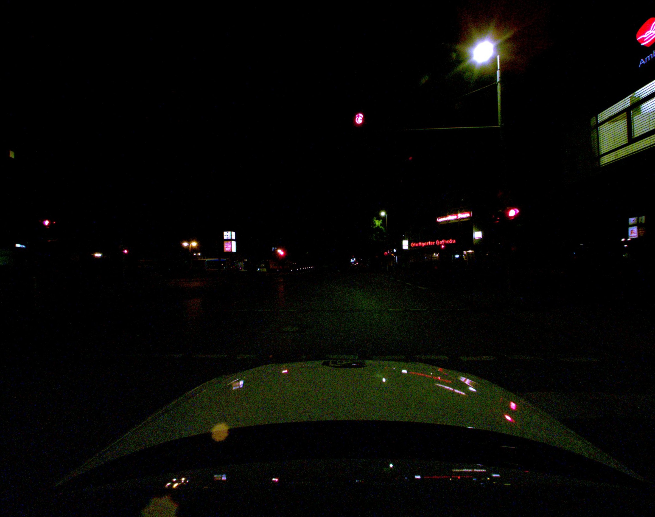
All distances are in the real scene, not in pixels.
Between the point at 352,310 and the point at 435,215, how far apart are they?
32624mm

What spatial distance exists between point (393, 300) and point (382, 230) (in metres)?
30.0

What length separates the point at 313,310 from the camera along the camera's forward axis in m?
8.38

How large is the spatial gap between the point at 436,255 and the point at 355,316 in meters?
35.4

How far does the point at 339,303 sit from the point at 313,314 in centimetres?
207

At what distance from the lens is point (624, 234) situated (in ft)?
42.2

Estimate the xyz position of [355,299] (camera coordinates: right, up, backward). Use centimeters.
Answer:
(115, -160, -1061)

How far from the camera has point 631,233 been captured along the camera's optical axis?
41.5 ft

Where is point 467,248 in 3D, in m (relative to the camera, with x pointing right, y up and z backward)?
(18.91, 1.38, -34.97)

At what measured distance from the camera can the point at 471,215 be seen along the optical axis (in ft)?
105

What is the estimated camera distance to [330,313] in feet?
24.8

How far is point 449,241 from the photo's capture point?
34.5m

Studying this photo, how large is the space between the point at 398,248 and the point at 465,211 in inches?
729

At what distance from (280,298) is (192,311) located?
11.5 feet

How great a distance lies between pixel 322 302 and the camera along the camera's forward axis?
9.87 m

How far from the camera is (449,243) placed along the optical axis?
34575mm

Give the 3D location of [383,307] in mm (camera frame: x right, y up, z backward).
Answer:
(1851, -1582, -8602)

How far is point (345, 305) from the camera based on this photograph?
355 inches
